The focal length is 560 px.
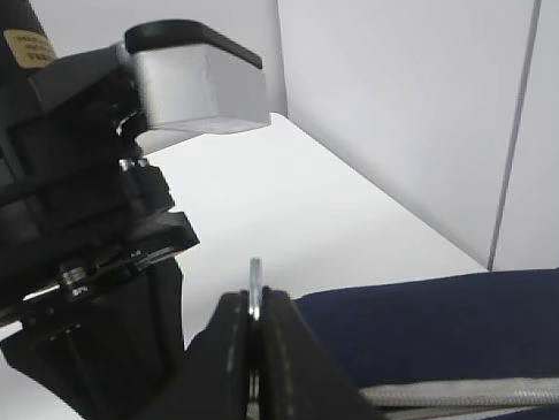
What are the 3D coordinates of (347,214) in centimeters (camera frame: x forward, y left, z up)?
(63.7, -7.7, -0.5)

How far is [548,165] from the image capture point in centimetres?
44.4

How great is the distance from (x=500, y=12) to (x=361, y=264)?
0.854 ft

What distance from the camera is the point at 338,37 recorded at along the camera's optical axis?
0.655 metres

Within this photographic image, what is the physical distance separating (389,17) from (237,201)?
0.881ft

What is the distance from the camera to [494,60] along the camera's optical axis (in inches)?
17.84

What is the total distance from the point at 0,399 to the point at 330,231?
356 mm

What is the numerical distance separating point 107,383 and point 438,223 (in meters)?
0.460

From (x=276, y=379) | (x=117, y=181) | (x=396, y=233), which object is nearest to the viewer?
(x=276, y=379)

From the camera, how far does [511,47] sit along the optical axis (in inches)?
17.10

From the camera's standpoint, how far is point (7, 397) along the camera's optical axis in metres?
0.492

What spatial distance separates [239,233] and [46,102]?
44.3 cm

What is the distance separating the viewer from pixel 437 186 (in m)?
0.583

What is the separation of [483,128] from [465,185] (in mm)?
69

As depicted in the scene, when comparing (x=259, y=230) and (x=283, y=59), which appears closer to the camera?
(x=259, y=230)

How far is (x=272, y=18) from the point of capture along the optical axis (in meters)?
0.782

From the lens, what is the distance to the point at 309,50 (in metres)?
0.733

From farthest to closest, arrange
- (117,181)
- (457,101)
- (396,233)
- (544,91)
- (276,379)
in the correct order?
(396,233), (457,101), (544,91), (117,181), (276,379)

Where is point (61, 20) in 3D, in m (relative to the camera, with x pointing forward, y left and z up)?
(0.644, 0.251, 0.218)

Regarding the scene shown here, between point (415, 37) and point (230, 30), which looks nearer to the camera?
point (415, 37)

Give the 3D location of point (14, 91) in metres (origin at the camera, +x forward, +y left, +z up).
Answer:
(0.199, 0.094, 0.042)

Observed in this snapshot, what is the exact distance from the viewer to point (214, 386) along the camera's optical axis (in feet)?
0.264

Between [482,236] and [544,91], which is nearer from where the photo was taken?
[544,91]
